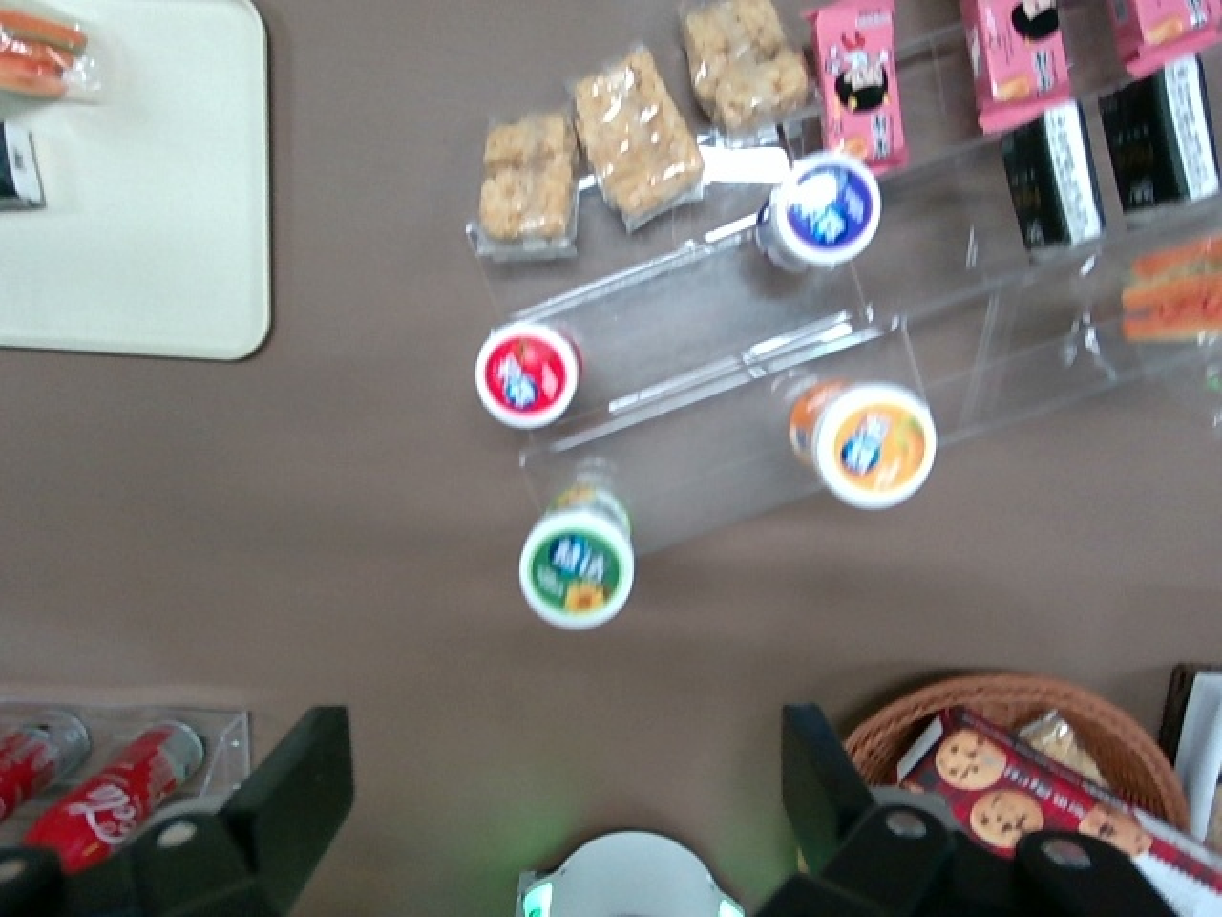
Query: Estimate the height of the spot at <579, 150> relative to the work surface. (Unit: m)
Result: 0.021 metres
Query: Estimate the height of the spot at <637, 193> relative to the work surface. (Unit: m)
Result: 0.049 metres
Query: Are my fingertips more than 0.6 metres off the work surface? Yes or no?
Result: no
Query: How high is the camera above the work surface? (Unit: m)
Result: 0.573 metres
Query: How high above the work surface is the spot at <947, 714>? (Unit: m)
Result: 0.059 metres
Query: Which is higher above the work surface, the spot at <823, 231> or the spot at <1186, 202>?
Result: the spot at <823, 231>
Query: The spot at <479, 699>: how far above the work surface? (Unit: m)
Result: 0.000 metres
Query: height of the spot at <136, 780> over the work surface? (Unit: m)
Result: 0.091 metres
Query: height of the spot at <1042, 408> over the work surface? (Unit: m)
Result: 0.000 metres
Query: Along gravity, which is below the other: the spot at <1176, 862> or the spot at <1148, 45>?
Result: the spot at <1148, 45>
